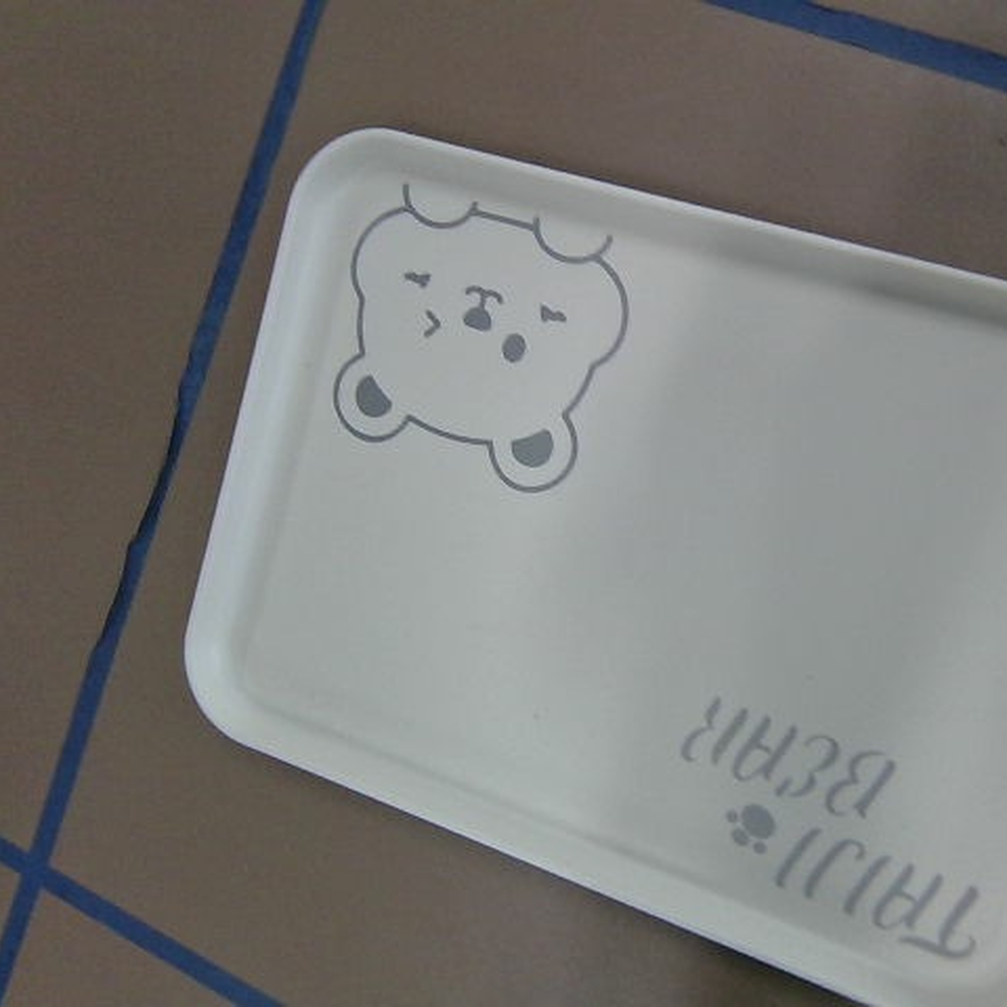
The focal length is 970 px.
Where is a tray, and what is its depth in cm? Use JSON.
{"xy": [720, 561], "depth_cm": 31.9}
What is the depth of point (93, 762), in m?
0.380
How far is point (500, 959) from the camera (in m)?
0.343
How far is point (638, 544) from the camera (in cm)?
32.5
